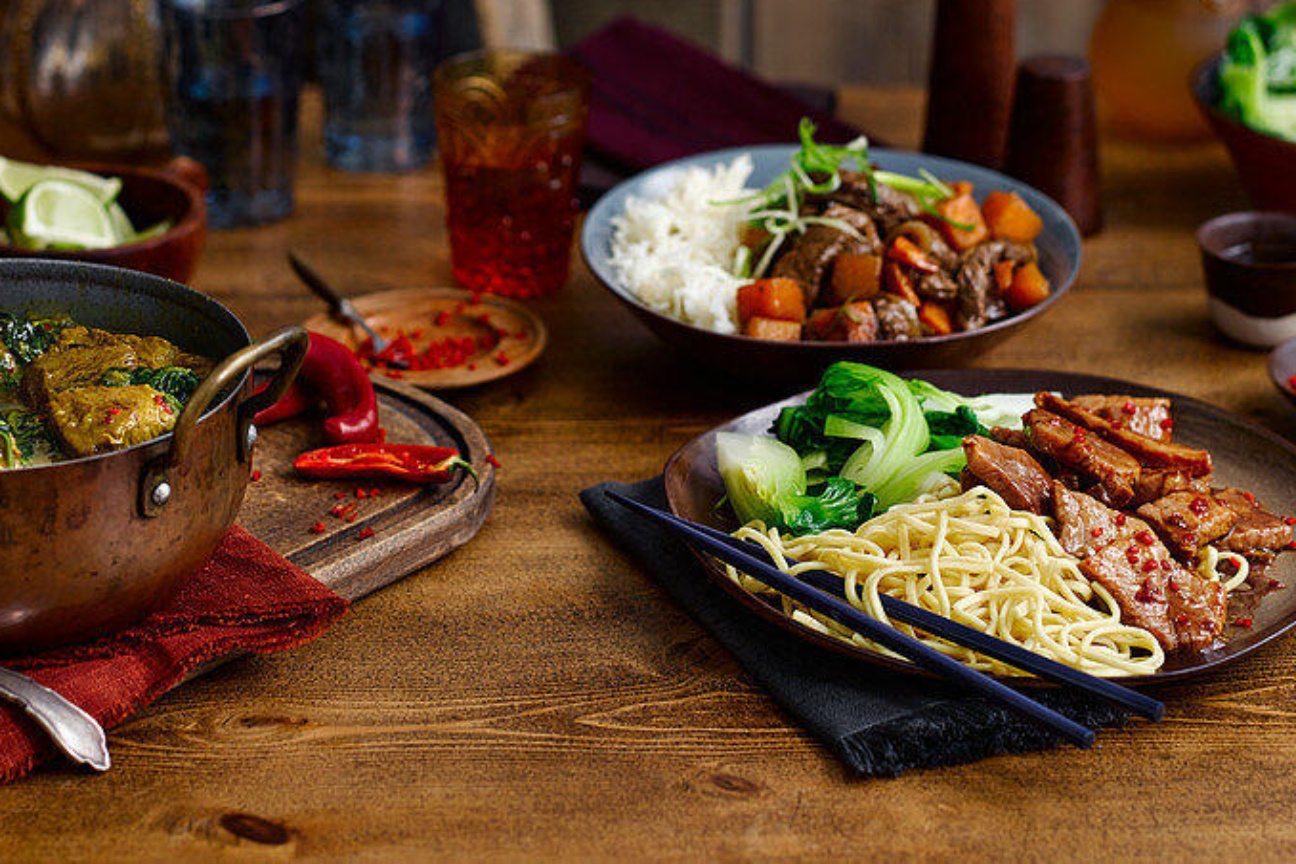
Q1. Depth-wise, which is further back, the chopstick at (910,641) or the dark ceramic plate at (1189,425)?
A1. dark ceramic plate

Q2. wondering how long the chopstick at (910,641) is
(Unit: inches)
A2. 8.3

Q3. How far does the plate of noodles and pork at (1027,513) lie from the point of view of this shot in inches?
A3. 43.3

